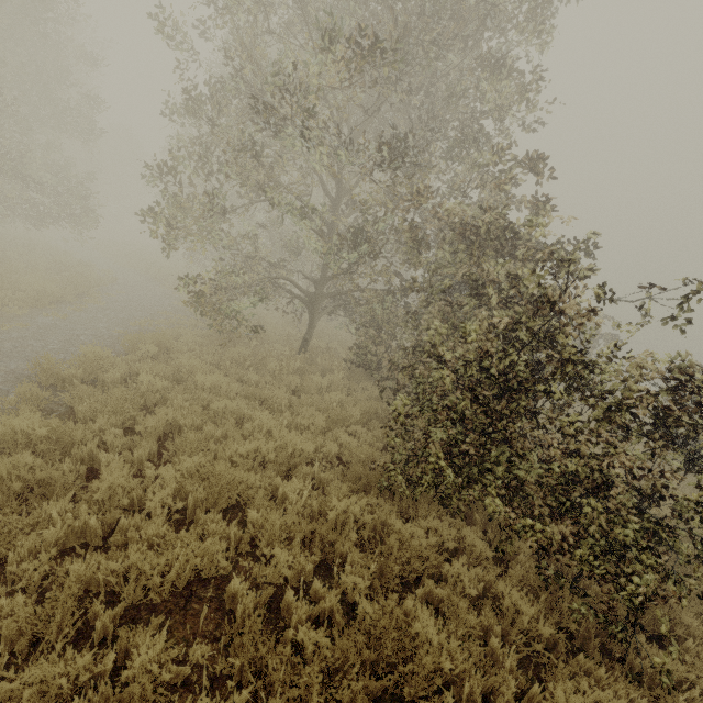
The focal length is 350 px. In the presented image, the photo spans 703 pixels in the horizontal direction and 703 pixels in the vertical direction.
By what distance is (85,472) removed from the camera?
4676mm

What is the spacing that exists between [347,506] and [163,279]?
2071 centimetres

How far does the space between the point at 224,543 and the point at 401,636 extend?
7.52ft

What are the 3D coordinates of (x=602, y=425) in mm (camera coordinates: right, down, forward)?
(2867, 847, 4016)

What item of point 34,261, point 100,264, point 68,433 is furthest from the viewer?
point 100,264

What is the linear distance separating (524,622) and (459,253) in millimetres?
5452

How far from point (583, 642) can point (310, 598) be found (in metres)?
3.43

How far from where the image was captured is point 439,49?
24.2 feet

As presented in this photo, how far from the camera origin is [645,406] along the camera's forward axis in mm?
3578

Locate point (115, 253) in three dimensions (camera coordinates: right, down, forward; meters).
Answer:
(-16.93, -7.06, 25.25)

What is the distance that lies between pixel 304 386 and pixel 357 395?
1526 millimetres

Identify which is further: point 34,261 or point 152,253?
point 152,253

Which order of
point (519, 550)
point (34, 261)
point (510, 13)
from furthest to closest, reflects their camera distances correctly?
1. point (34, 261)
2. point (510, 13)
3. point (519, 550)

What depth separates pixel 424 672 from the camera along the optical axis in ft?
10.5

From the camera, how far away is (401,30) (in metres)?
7.46

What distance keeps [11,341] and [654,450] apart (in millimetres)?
12137

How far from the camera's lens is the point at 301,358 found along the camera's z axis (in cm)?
1045

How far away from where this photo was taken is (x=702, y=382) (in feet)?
12.1

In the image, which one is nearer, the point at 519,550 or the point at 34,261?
the point at 519,550

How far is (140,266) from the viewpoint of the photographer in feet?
74.4

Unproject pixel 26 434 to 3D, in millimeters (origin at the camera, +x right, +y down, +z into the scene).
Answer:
(-4430, 1132, 4797)

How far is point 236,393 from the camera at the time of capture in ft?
28.6

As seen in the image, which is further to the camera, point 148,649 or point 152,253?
point 152,253
